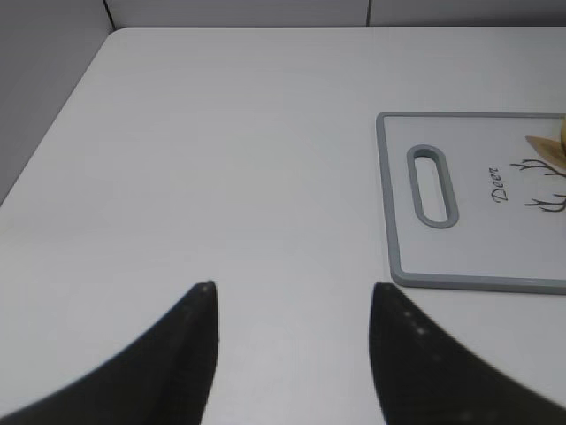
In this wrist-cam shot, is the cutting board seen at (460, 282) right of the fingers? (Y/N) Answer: Y
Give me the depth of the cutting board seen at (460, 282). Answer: Its depth is about 37.0 centimetres.
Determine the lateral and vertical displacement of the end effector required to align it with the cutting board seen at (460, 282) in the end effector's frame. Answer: Move 14.5 centimetres right and 12.3 centimetres down.
